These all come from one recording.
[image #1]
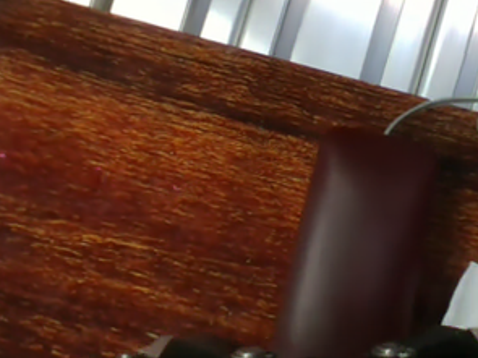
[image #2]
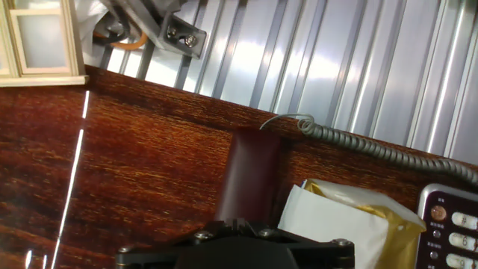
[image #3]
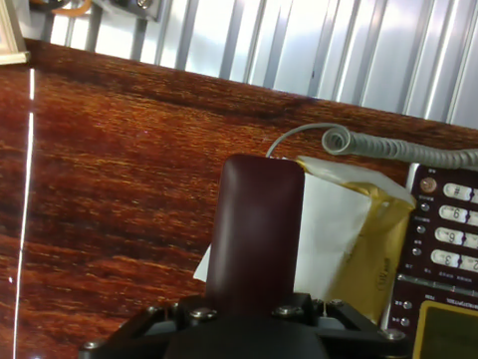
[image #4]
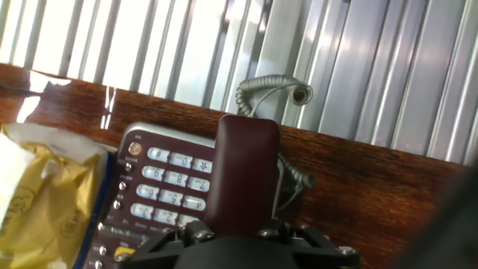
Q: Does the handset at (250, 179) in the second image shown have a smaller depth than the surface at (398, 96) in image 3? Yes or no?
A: yes
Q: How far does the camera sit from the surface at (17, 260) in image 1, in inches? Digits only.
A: 12.4
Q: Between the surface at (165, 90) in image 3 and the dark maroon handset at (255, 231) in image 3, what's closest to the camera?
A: dark maroon handset at (255, 231) in image 3
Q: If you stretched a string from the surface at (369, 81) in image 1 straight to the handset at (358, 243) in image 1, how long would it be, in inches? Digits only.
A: 2.8
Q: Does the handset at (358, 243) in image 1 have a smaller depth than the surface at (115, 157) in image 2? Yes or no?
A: yes
